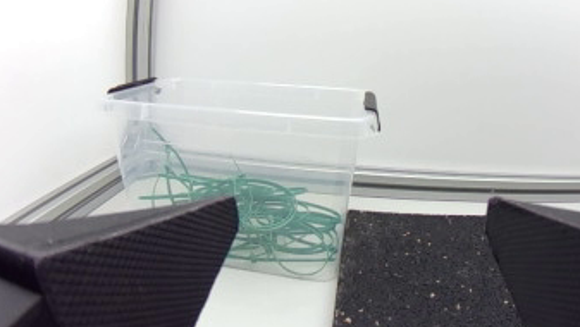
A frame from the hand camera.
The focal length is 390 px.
**Question:** Distance of the surface at (518, 62) from the lens in inches?
**Answer:** roughly 21.2 inches

**Question:** Distance of the surface at (351, 154) from the lens in inches?
**Answer:** roughly 12.9 inches

**Question:** Distance of the surface at (147, 272) from the lens in inches?
**Answer:** roughly 2.8 inches

**Question:** Distance of the surface at (92, 131) from the lens in inches?
**Answer:** roughly 22.0 inches

**Question:** Distance of the surface at (527, 240) from the lens in inches?
**Answer:** roughly 3.0 inches

**Question:** Distance of the surface at (147, 229) from the lens in inches?
**Answer:** roughly 2.8 inches

